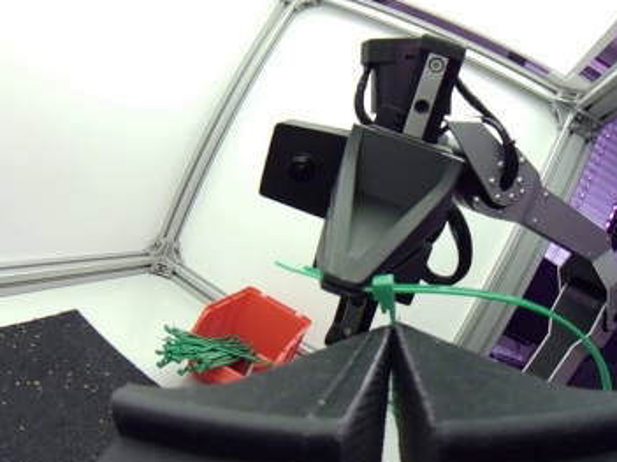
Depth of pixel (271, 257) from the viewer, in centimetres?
89.6
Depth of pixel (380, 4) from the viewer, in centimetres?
79.4
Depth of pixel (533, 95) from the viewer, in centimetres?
71.7
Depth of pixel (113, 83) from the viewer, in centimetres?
59.7
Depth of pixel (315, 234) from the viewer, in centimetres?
86.6
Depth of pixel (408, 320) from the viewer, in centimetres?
81.4
